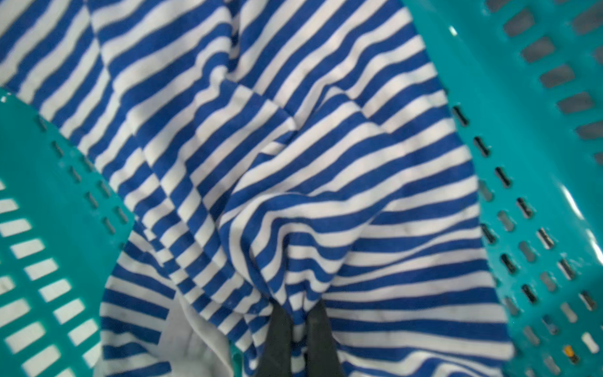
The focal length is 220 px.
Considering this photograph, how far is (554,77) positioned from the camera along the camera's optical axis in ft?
0.278

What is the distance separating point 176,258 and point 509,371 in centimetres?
15.3

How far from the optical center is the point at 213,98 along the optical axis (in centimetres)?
8.2

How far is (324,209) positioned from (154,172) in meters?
0.063

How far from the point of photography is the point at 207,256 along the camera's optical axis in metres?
0.091

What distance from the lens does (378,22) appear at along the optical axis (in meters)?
0.082

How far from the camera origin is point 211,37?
0.078 metres

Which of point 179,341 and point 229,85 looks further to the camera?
point 179,341

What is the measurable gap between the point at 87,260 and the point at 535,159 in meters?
0.212

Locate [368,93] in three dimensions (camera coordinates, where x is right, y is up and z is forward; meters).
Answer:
(0.026, 0.034, 0.086)

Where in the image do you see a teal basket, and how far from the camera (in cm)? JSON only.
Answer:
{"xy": [549, 146], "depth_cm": 9.2}

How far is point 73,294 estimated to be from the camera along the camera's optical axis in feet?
0.372

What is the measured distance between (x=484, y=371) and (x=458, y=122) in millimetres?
93

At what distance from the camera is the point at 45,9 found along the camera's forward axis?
77mm

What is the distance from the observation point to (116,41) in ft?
0.233

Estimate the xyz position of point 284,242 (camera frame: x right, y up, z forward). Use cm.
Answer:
(-0.7, -2.0, 8.8)

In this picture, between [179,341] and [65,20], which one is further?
[179,341]
